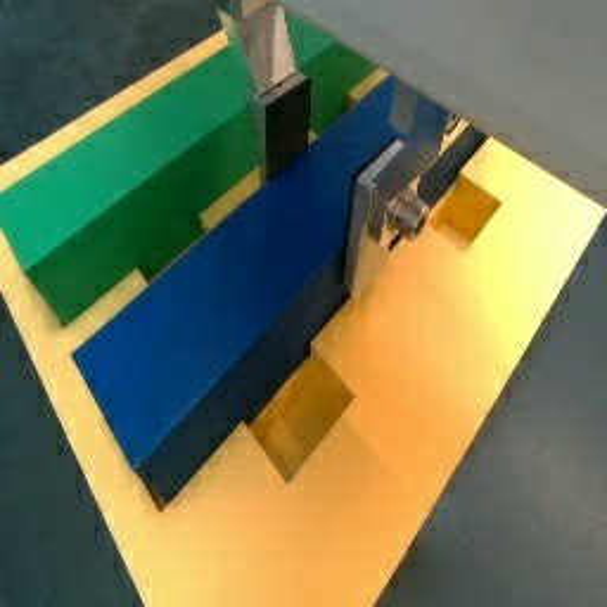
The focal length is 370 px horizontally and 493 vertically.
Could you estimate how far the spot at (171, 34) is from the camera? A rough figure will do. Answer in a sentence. The spot at (171, 34) is at a depth of 31 cm.
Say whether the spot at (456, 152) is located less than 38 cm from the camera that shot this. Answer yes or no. yes
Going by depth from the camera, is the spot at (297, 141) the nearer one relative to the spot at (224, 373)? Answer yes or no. no
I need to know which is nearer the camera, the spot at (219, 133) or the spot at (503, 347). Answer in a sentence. Comparing how far the spot at (219, 133) and the spot at (503, 347) are from the camera, the nearer is the spot at (503, 347).
